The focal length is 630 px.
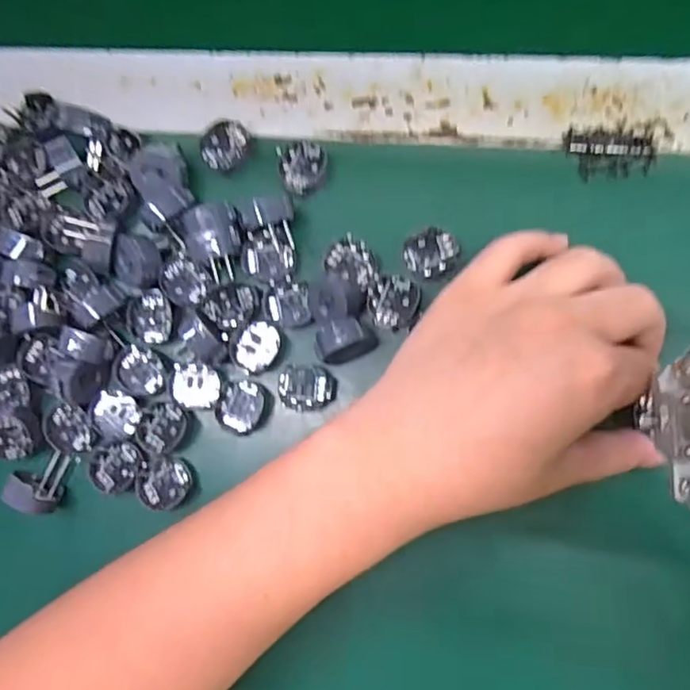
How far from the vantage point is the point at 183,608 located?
0.797 ft

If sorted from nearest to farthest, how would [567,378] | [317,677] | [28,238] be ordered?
1. [567,378]
2. [317,677]
3. [28,238]

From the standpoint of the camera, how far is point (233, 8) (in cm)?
48.8

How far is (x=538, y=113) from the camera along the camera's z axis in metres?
0.327

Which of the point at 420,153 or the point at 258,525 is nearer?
the point at 258,525

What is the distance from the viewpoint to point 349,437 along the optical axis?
246mm

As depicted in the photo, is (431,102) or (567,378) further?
(431,102)

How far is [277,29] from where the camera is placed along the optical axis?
50.8cm

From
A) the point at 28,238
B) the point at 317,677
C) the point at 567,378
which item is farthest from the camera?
the point at 28,238

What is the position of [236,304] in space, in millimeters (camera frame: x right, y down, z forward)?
(-57, -22, 329)

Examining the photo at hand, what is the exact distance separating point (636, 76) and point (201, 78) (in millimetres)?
235

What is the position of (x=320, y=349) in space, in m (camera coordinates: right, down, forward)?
(-0.012, 0.002, 0.315)

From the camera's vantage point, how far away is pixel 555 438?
23.5cm

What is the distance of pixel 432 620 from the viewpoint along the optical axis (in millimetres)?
333

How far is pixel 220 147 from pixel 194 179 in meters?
0.024

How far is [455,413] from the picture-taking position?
24.0 centimetres

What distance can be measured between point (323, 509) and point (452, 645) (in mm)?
149

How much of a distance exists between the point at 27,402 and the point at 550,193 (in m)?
0.302

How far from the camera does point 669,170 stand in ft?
1.036

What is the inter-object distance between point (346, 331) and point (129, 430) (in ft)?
0.423

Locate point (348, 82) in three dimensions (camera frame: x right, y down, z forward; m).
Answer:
(0.002, -0.145, 0.345)

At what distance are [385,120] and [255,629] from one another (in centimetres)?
25.9
